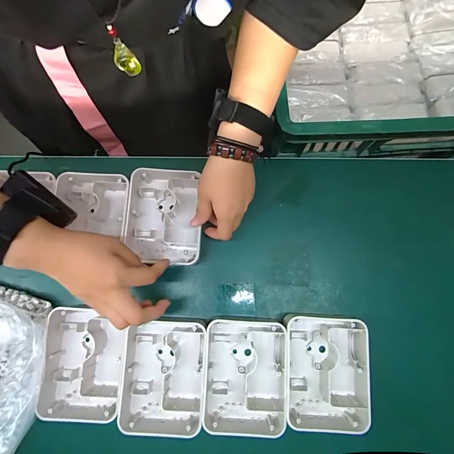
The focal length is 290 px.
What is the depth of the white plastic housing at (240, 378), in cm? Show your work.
Endpoints: (246, 320), (247, 437)
Real size: about 14.6 cm
Size in the image = sqrt((247 - 246)^2 + (437 - 320)^2) = 117 px
Depth = focal length * real size / size in the image = 290 * 14.6 / 117 = 36.2 cm
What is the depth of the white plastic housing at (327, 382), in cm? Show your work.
Endpoints: (327, 317), (328, 433)
Real size: about 14.6 cm
Size in the image = sqrt((328 - 327)^2 + (433 - 317)^2) = 116 px
Depth = focal length * real size / size in the image = 290 * 14.6 / 116 = 36.5 cm
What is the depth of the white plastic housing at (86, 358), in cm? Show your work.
Endpoints: (88, 308), (74, 421)
Real size: about 14.4 cm
Size in the image = sqrt((88 - 74)^2 + (421 - 308)^2) = 114 px
Depth = focal length * real size / size in the image = 290 * 14.4 / 114 = 36.6 cm
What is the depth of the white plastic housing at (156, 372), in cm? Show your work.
Endpoints: (161, 320), (161, 436)
Real size: about 14.5 cm
Size in the image = 436 - 320 = 116 px
Depth = focal length * real size / size in the image = 290 * 14.5 / 116 = 36.2 cm
